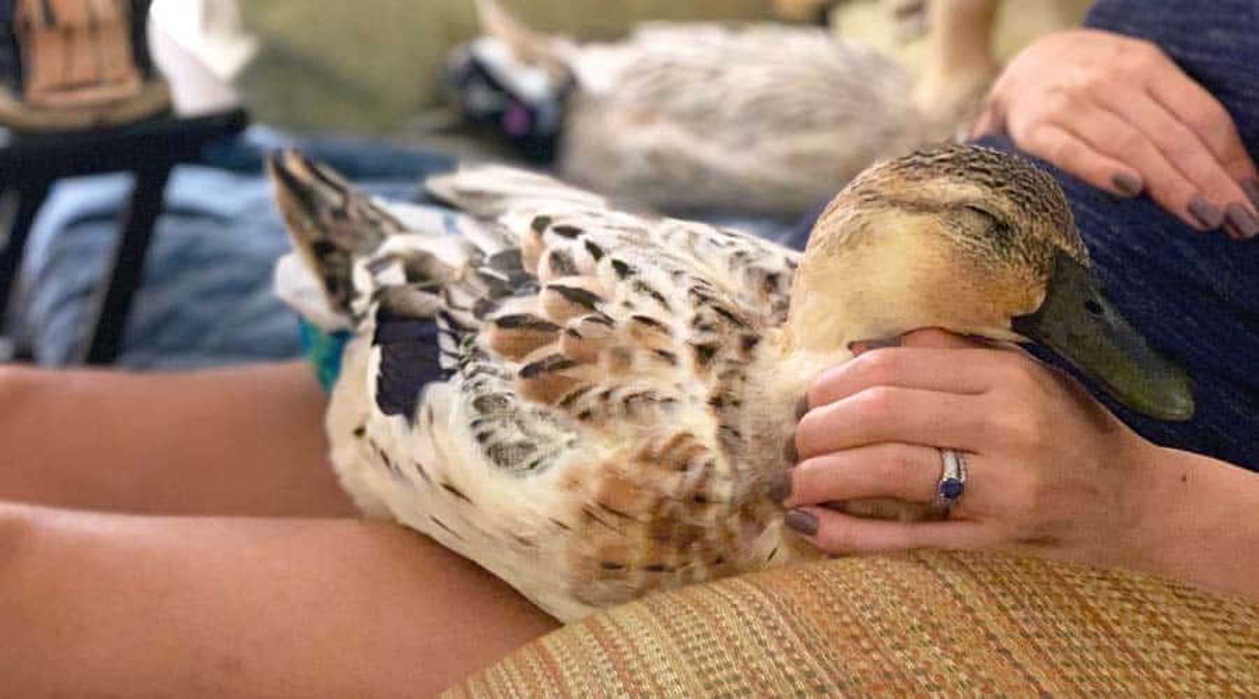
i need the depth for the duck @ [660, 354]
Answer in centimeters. 67 cm
